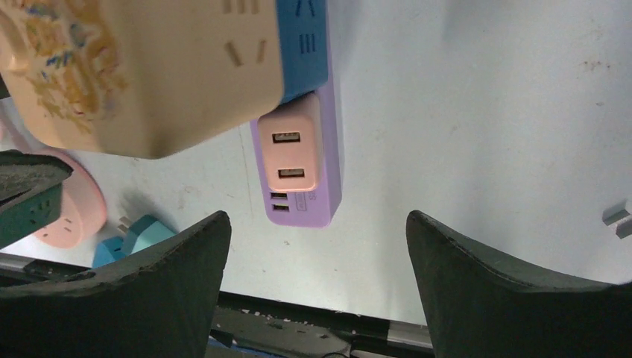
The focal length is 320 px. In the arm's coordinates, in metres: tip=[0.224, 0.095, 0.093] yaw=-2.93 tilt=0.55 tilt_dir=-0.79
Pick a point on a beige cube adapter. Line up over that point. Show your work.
Beige cube adapter: pixel (135, 76)
Spot straight below the gripper: (358, 154)
Gap right in the picture ≈ -0.020 m
Gap up in the picture ≈ 0.071 m
Picture right, in the arm's axes = (cos(yaw), sin(yaw)) = (cos(-2.93), sin(-2.93)) = (-0.978, -0.210)
Picture up, in the arm's axes = (-sin(yaw), cos(yaw)) = (0.210, -0.978)
Move = gap right × picture right + gap up × picture up = -0.020 × (-0.978, -0.210) + 0.071 × (0.210, -0.978) = (0.034, -0.065) m
New position = tip + move = (0.224, 0.095) + (0.034, -0.065) = (0.258, 0.030) m
Length of the move = √(0.034² + (-0.065)²) = 0.073 m
Lined up before moving (within 0.02 m)? 0.073 ≥ 0.02, so no
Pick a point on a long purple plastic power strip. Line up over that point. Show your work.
Long purple plastic power strip: pixel (312, 204)
Spot straight below the gripper: (358, 154)
Gap right in the picture ≈ -0.023 m
Gap up in the picture ≈ -0.027 m
Picture right, in the arm's axes = (cos(yaw), sin(yaw)) = (cos(-2.93), sin(-2.93)) = (-0.978, -0.210)
Picture up, in the arm's axes = (-sin(yaw), cos(yaw)) = (0.210, -0.978)
Move = gap right × picture right + gap up × picture up = -0.023 × (-0.978, -0.210) + (-0.027) × (0.210, -0.978) = (0.017, 0.031) m
New position = tip + move = (0.224, 0.095) + (0.017, 0.031) = (0.241, 0.126) m
Length of the move = √(0.017² + 0.031²) = 0.035 m
Lined up before moving (within 0.02 m)? 0.035 ≥ 0.02, so no
